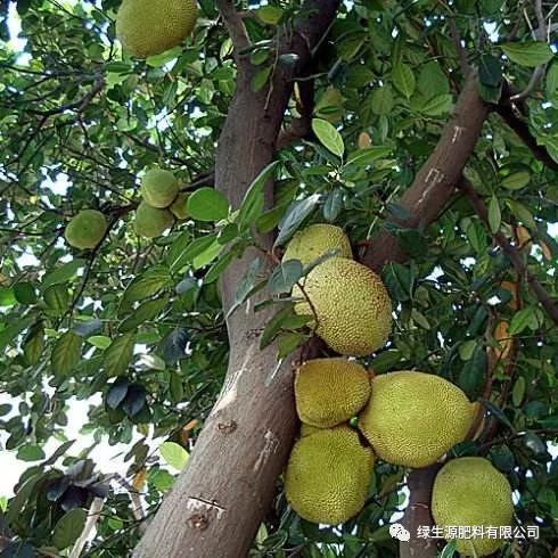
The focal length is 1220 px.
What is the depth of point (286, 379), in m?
3.11
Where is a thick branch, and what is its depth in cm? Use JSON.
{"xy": [435, 174], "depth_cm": 343.7}
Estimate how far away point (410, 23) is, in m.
4.02
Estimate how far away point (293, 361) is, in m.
3.17
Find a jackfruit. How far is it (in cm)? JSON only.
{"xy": [415, 417], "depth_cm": 328.2}
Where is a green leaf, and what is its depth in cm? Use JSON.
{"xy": [255, 197], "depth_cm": 281.6}
